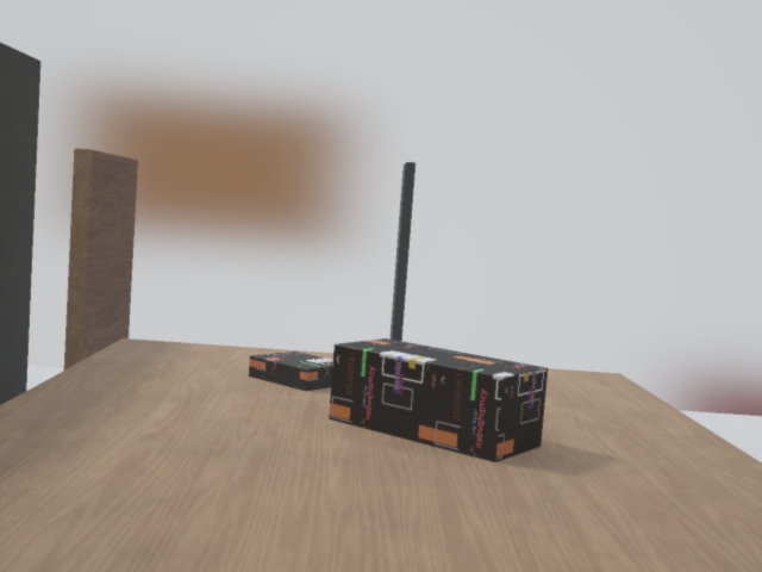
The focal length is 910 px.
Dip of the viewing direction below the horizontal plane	5 deg
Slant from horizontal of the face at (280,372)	90 deg
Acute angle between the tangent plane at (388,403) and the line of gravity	0 deg
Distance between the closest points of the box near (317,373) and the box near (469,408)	0.096m
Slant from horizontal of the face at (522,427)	90 deg
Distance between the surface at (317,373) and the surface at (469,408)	0.261m
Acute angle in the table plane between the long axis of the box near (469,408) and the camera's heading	53 deg
